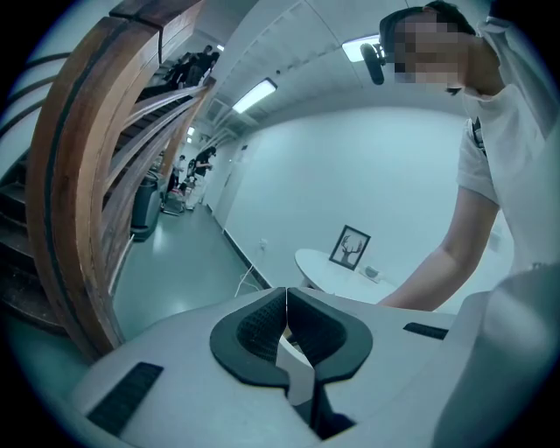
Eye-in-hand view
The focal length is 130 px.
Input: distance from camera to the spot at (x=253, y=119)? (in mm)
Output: 2404 millimeters
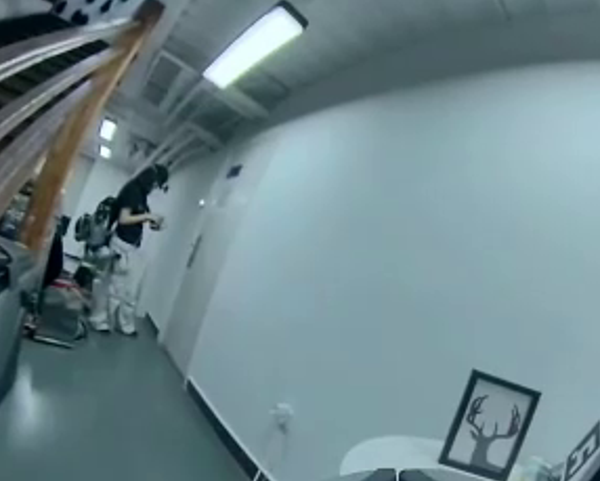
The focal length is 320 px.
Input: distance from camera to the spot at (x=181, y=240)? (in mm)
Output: 3818 millimeters
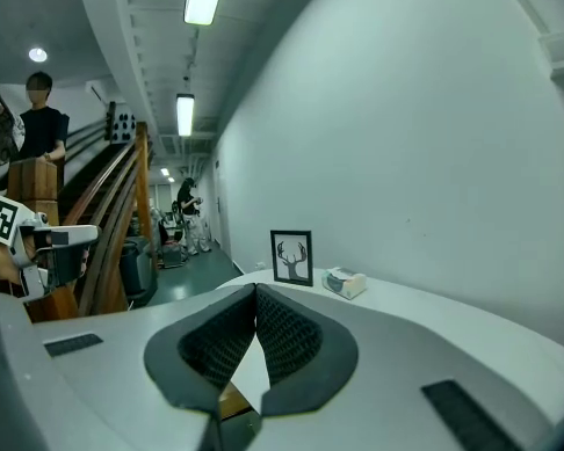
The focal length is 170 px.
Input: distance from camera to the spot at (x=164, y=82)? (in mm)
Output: 1402 millimeters
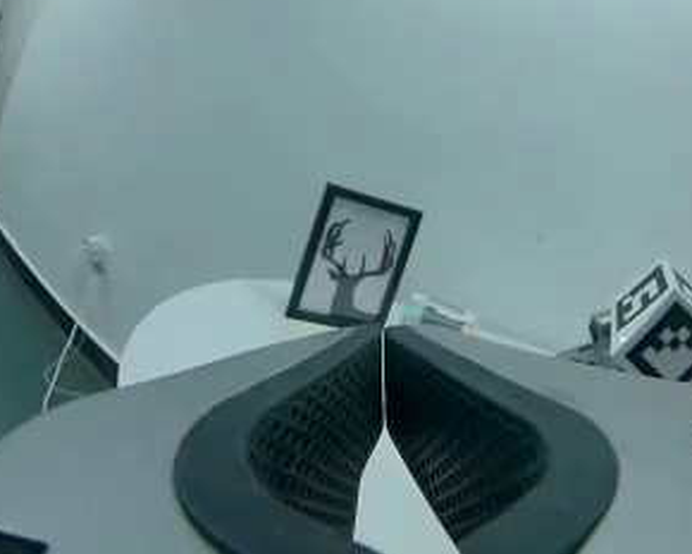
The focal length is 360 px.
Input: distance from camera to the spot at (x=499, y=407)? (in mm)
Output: 76 millimeters
